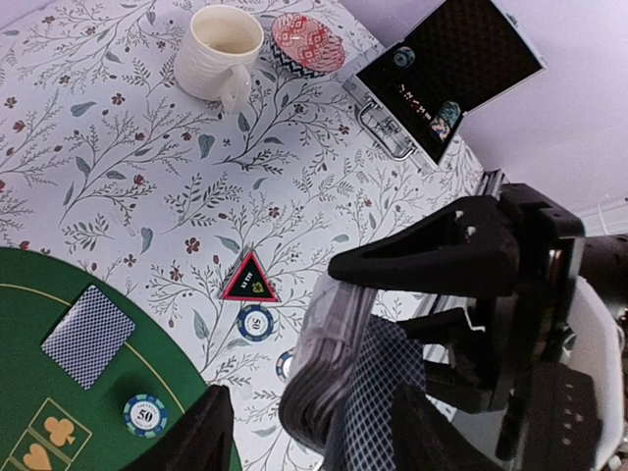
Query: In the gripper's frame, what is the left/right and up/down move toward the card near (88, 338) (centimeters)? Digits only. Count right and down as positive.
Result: [-21.3, 11.6]
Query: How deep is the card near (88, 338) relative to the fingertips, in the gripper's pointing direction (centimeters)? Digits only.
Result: 12.8
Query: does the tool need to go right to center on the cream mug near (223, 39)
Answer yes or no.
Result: No.
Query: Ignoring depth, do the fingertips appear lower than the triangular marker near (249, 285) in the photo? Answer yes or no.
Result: Yes.
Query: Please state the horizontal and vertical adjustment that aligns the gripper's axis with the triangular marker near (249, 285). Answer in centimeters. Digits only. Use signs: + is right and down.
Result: [-6.8, 11.6]
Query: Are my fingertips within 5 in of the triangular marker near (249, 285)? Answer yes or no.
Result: No.
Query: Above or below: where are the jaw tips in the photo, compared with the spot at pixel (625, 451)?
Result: Above.
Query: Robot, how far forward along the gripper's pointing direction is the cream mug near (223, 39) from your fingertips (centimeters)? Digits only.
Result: 37.7
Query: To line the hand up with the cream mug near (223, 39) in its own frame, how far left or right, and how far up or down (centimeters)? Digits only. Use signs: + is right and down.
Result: [-11.5, -15.0]
